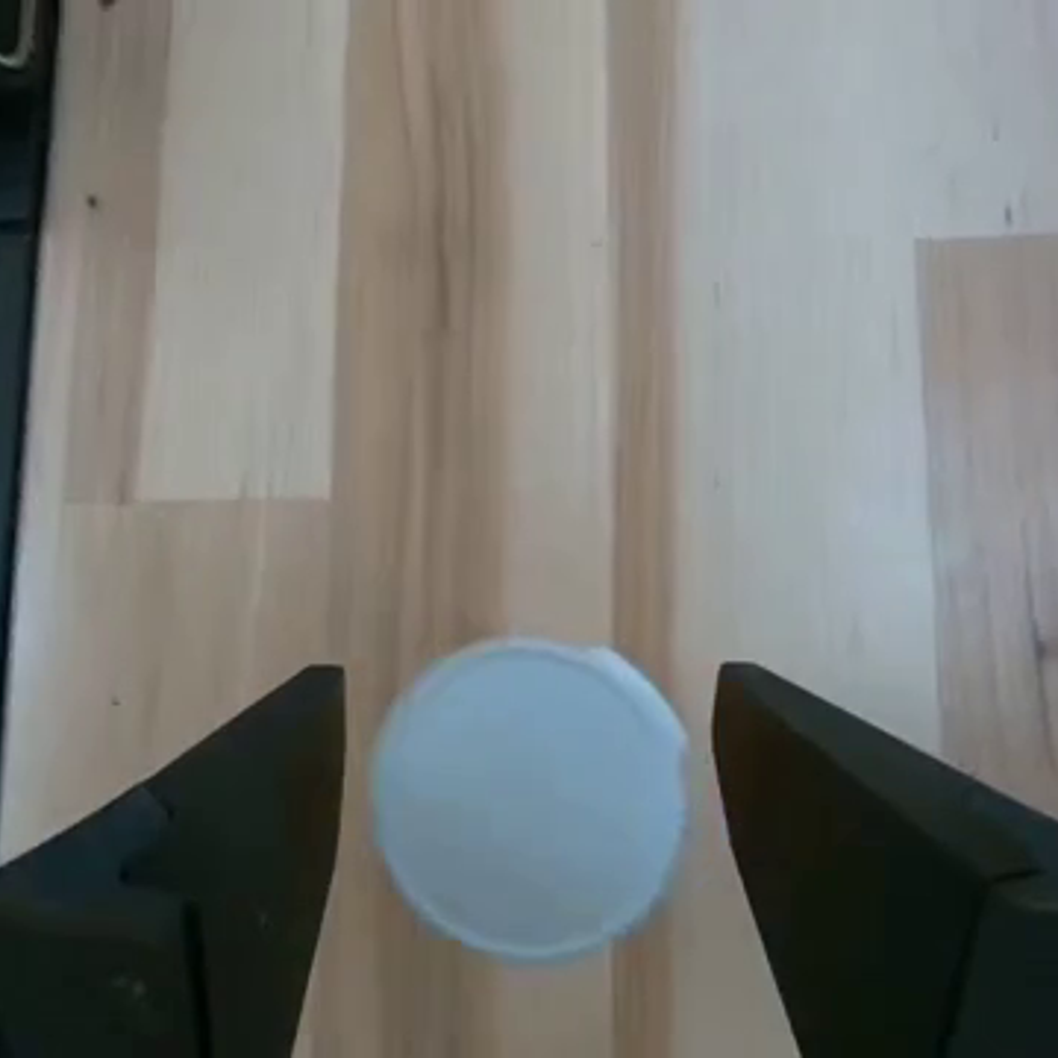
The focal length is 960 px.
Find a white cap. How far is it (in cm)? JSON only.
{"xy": [527, 750], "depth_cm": 8.5}
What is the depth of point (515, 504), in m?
0.145
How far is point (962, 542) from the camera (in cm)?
13.2
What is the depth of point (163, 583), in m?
0.155
